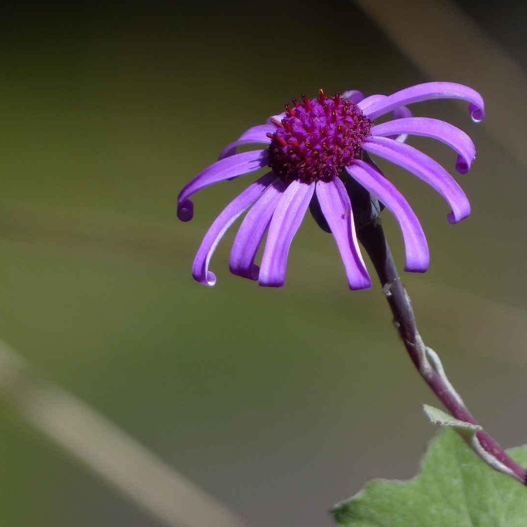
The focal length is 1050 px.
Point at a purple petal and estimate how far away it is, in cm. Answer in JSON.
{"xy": [427, 95], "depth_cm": 10.9}
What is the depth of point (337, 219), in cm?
10.4
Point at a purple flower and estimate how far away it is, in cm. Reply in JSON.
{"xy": [323, 170], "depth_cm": 11.0}
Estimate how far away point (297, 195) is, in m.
0.108
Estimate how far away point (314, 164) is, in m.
0.110
